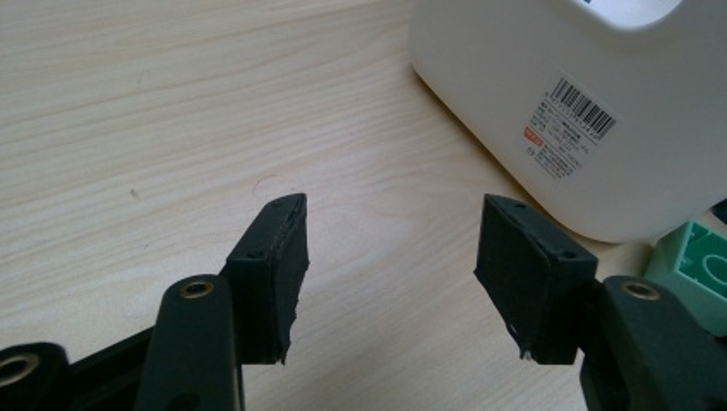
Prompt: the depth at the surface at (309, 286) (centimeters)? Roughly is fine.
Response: About 15 centimeters from the camera.

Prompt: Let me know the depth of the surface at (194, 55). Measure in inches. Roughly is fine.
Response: Estimated at 9 inches.

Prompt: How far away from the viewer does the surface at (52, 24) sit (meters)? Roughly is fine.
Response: About 0.23 meters from the camera.

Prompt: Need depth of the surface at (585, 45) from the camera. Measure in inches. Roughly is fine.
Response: 5 inches or so.

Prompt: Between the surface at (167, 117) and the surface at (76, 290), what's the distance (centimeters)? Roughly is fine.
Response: I get 9 centimeters.

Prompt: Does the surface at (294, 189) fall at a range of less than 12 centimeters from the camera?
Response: no

